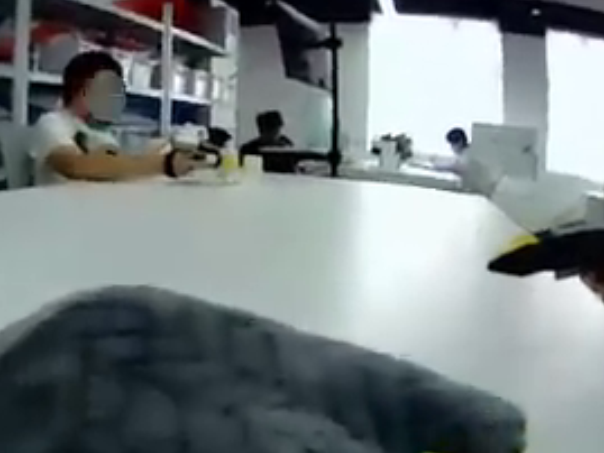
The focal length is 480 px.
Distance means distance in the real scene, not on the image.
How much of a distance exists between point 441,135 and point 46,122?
495.4cm

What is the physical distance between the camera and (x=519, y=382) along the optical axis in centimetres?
28.5

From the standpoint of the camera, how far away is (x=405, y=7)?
538.0cm

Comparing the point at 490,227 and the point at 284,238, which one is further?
the point at 490,227

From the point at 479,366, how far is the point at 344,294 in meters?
0.163

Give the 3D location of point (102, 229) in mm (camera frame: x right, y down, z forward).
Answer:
(-283, 3, 629)

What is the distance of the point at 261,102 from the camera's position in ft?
18.767

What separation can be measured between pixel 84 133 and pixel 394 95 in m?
4.766

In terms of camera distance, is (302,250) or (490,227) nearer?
(302,250)

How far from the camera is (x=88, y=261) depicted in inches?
18.21

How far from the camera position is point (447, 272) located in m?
0.563

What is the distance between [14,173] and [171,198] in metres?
0.771

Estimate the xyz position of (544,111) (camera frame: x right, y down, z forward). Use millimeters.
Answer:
(3125, -1416, 5237)

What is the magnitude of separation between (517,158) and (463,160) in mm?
1044

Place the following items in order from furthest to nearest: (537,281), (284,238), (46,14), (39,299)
1. (46,14)
2. (284,238)
3. (537,281)
4. (39,299)

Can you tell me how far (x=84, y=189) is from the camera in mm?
1074

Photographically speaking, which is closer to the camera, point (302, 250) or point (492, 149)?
point (302, 250)

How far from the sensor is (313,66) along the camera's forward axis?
2114 millimetres

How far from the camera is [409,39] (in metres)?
5.500

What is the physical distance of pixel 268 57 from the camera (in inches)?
222.45

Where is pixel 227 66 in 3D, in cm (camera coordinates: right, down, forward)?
(-77.4, -182.8, 511.8)

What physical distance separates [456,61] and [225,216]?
5.437 metres

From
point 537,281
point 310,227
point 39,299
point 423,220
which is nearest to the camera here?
point 39,299
